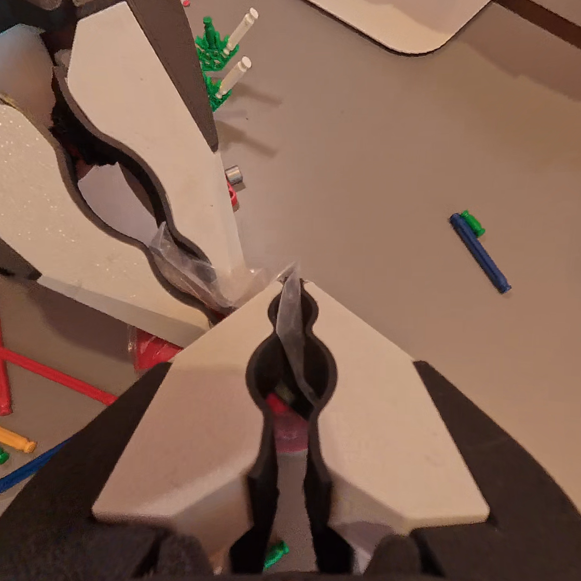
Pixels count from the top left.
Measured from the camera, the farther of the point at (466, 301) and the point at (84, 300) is the point at (466, 301).
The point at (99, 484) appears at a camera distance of 2.6 inches.
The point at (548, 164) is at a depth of 10.7 inches.
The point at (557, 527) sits 2.4 inches from the camera.
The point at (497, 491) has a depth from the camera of 2.6 inches.
